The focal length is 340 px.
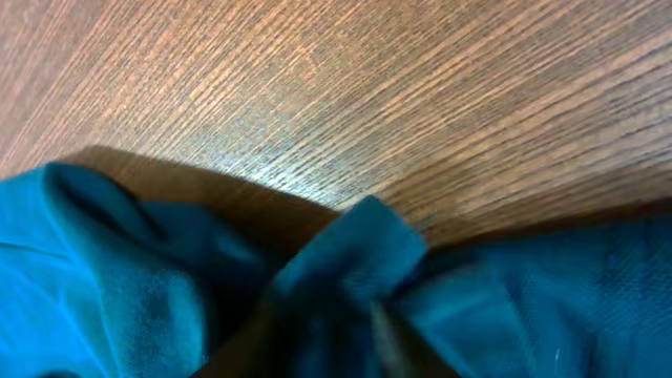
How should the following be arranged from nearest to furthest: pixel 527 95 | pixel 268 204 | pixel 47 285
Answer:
pixel 527 95, pixel 268 204, pixel 47 285

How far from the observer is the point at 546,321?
0.10 metres

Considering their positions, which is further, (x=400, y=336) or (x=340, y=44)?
(x=340, y=44)

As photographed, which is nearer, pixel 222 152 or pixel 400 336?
pixel 400 336

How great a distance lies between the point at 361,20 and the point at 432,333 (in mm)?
102

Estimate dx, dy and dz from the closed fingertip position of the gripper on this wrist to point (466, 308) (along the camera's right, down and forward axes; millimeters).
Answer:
(41, 2, 9)

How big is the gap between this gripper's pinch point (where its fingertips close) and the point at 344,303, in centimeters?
2.1

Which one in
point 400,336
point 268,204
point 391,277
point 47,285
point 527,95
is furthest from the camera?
point 47,285

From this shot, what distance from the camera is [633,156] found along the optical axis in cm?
8.7

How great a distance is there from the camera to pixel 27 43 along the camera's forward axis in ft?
0.58

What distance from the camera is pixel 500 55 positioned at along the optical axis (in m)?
0.09

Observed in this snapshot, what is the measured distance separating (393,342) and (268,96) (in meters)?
0.10

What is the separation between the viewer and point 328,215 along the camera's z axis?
0.13 metres

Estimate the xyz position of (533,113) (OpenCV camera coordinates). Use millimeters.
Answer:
(56, -21, 94)

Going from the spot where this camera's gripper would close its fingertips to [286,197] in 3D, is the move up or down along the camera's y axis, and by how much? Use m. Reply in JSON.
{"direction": "up", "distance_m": 0.031}

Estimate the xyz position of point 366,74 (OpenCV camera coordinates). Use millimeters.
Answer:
(11, -37, 110)

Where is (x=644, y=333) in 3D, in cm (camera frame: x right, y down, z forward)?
(7.8, 3.6, 8.5)

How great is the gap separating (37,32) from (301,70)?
0.15 metres

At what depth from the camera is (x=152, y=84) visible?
148mm

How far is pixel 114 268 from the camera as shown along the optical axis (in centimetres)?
13.2

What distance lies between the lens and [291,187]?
131 mm

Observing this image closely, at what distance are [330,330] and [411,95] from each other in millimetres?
80

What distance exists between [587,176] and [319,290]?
0.278 feet

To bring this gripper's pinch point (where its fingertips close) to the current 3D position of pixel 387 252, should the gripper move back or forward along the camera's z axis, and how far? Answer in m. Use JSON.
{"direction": "forward", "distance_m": 0.019}

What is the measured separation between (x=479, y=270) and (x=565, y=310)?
0.077ft

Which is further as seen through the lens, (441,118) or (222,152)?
(222,152)

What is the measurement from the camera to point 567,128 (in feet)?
0.30
